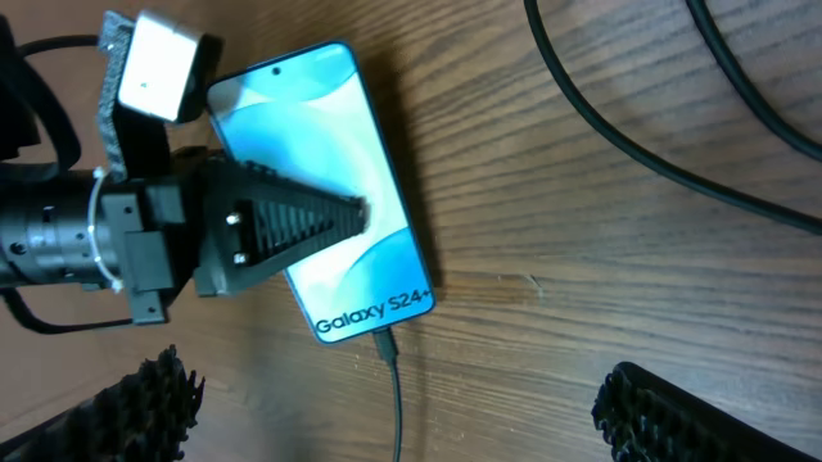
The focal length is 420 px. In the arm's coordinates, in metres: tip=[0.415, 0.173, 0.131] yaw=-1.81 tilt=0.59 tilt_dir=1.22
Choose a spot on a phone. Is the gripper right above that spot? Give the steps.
Phone: at (292, 113)
Spot straight below the gripper: (566, 216)
Gap right in the picture ≈ -0.122 m
Gap up in the picture ≈ 0.046 m
Picture right, in the arm's axes = (cos(yaw), sin(yaw)) = (cos(-1.81), sin(-1.81)) = (-0.237, -0.972)
Picture up, in the arm's axes = (-sin(yaw), cos(yaw)) = (0.972, -0.237)
Move = gap right · picture right + gap up · picture up = -0.122 · (-0.237, -0.972) + 0.046 · (0.972, -0.237) = (0.074, 0.108) m
Goal = tip + move = (0.415, 0.173) + (0.074, 0.108) = (0.489, 0.281) m
Length of the move = √(0.074² + 0.108²) = 0.131 m
Lined up (within 0.02 m)? 0.131 ≥ 0.02, so no
